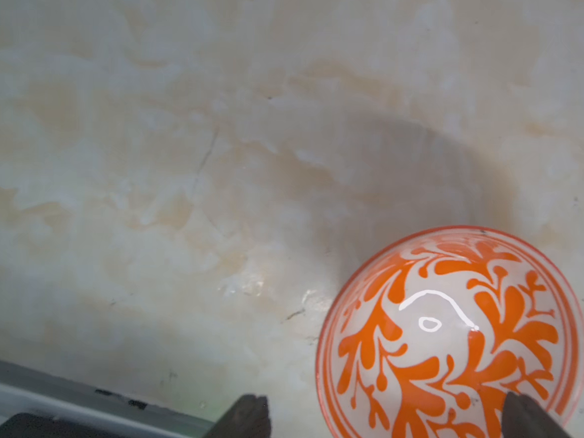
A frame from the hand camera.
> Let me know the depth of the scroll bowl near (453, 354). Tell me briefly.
The camera is separated from the scroll bowl near (453, 354) by 0.166 meters.
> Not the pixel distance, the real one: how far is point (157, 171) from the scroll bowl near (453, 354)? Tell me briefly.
The 3D distance between point (157, 171) and the scroll bowl near (453, 354) comes to 0.178 meters.
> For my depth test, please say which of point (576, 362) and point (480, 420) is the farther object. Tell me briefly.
Depth comparison of point (576, 362) and point (480, 420): the farther is point (480, 420).
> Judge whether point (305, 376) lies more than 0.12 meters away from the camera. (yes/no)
yes
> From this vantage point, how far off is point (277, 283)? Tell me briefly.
From the viewpoint of this photo, point (277, 283) is 0.191 meters away.
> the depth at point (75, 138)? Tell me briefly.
Point (75, 138) is at a depth of 0.194 meters.
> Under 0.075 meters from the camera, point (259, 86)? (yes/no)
no
